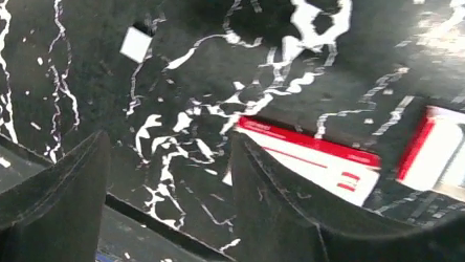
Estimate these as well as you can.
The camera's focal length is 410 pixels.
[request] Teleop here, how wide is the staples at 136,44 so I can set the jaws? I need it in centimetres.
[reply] 1.4 centimeters
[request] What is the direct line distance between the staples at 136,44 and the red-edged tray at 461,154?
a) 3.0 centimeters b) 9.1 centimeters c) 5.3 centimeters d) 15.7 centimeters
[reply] d)
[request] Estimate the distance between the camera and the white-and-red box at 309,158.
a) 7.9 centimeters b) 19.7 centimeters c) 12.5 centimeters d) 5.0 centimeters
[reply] b)
